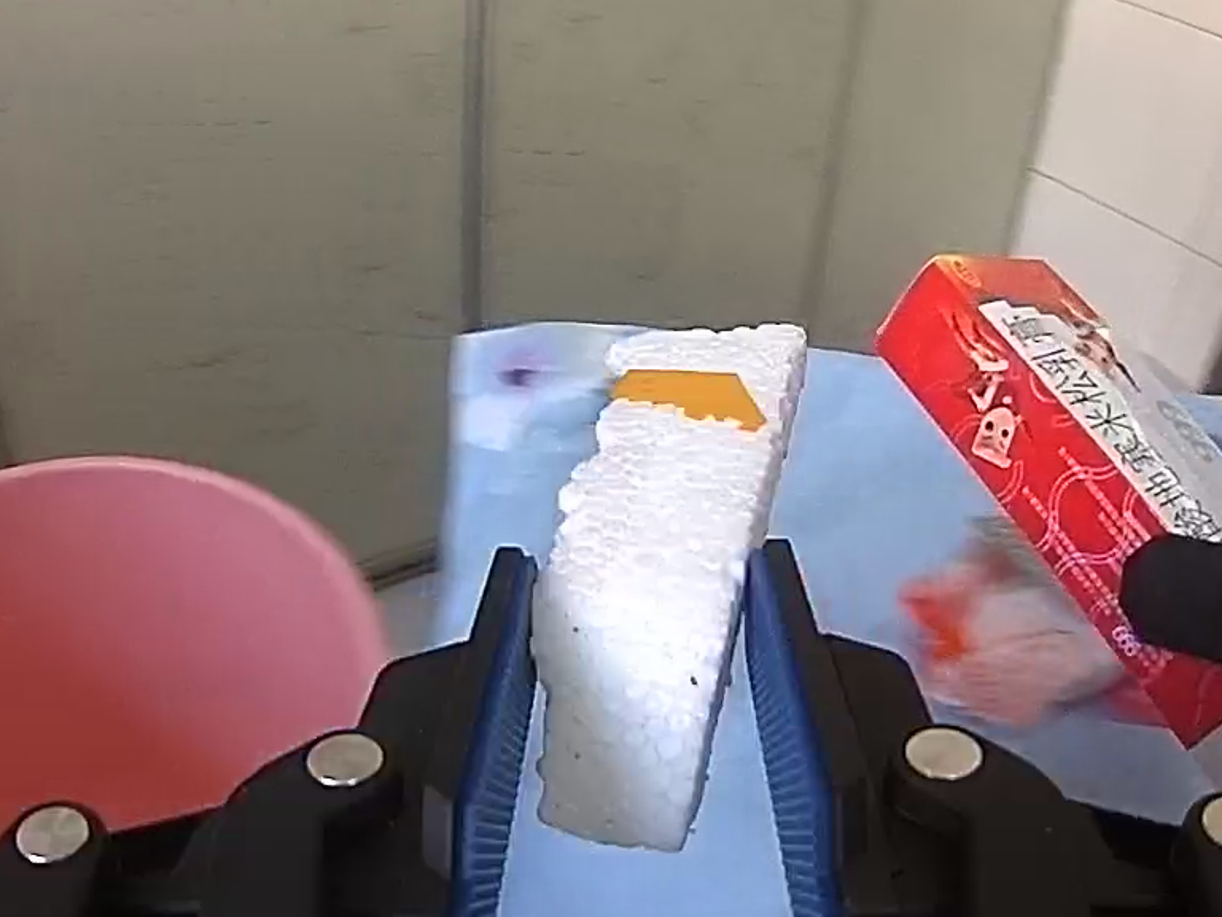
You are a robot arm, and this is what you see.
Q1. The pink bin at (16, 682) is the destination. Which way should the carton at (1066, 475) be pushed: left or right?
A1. left

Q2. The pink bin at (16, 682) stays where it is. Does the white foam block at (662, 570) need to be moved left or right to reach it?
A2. left

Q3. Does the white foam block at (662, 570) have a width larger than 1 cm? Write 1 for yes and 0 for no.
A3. 1

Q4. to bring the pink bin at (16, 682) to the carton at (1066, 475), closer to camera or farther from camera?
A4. closer

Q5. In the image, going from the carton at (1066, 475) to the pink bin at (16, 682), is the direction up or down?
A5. down

